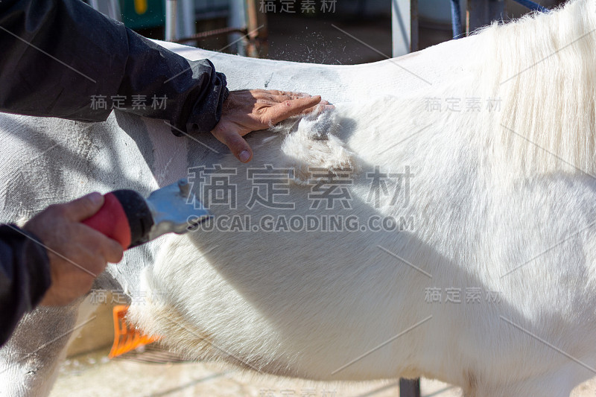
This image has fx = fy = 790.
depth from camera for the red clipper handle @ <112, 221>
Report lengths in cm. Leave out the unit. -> 104.0
